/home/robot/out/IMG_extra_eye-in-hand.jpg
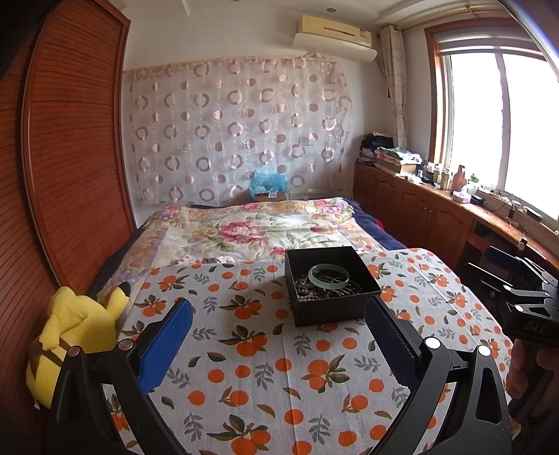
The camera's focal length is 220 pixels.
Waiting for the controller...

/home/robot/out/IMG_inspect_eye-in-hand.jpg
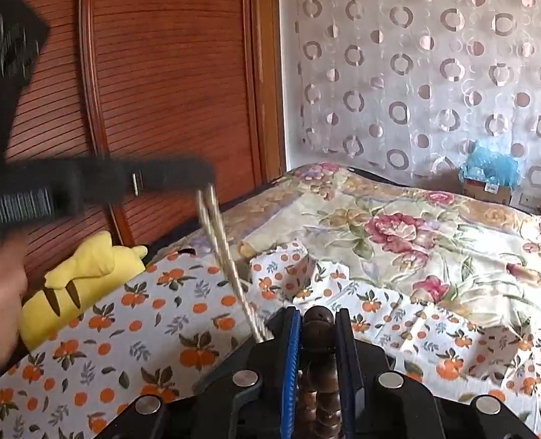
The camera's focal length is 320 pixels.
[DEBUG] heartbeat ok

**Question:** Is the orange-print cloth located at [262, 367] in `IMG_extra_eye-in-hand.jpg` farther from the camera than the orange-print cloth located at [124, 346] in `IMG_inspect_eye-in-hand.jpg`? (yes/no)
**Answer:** No

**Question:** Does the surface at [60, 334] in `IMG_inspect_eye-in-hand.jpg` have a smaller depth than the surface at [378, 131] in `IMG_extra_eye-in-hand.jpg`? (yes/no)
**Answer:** Yes

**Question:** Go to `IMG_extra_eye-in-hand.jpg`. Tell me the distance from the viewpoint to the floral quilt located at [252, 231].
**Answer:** 118.5 cm

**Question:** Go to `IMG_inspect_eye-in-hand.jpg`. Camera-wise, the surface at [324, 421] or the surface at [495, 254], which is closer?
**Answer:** The surface at [324, 421]

